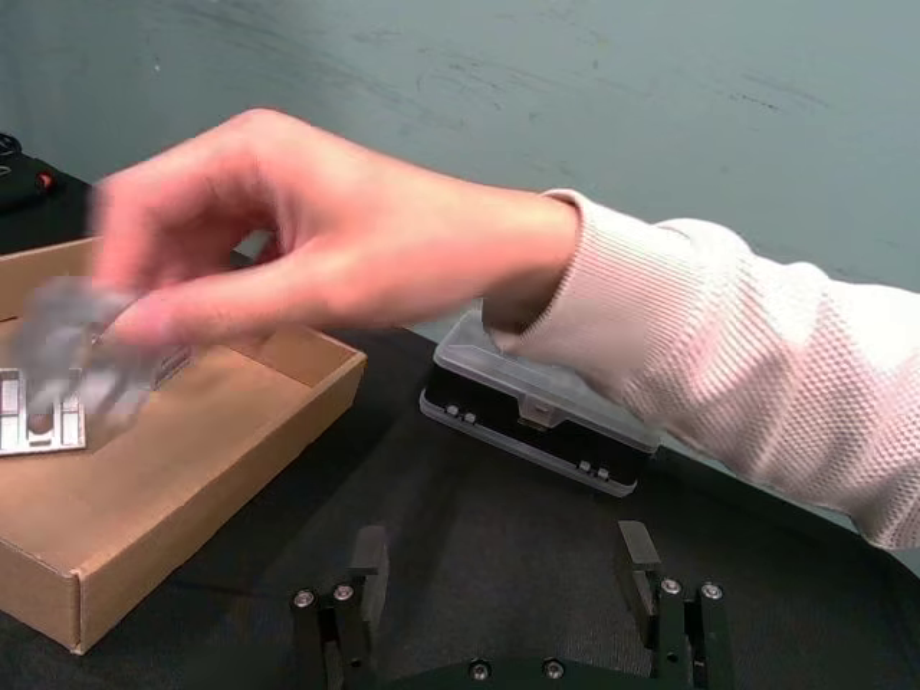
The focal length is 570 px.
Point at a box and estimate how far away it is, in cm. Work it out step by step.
Pixel: (535, 410)
Edges: (435, 352), (636, 481)
Size in pixels = sqrt((636 - 435)**2 + (481 - 352)**2) = 239 px
Physical size ~ 15.5 cm
Depth = focal length * physical size / size in pixels = 570 * 15.5 / 239 = 37.0 cm
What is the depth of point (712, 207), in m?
0.611
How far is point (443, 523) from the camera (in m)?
0.306
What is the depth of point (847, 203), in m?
0.568
